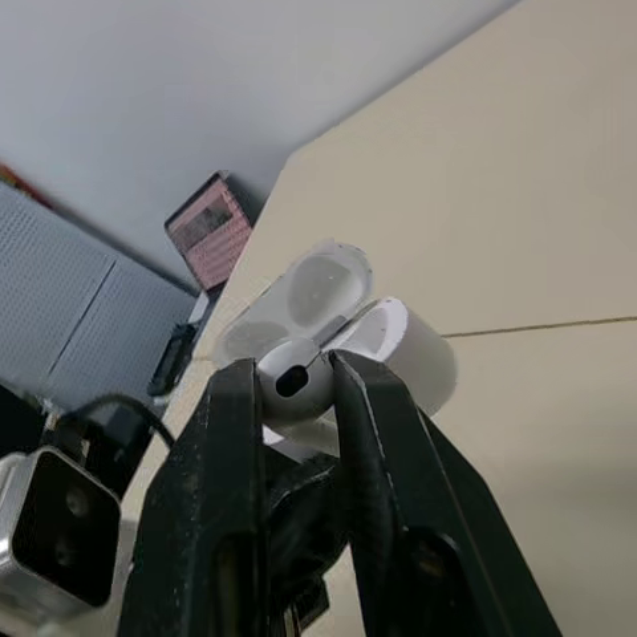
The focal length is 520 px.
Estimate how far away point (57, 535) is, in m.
0.141
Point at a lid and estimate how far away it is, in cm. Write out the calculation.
Pixel: (327, 284)
Endpoints: (269, 286), (323, 342)
Apparent size = sqrt((323 - 269)^2 + (342 - 286)^2) = 78 px
Physical size ≈ 2.1 cm
Depth = focal length * physical size / apparent size = 520 * 2.1 / 78 = 14.0 cm
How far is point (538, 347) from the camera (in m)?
0.298
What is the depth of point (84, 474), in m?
0.168
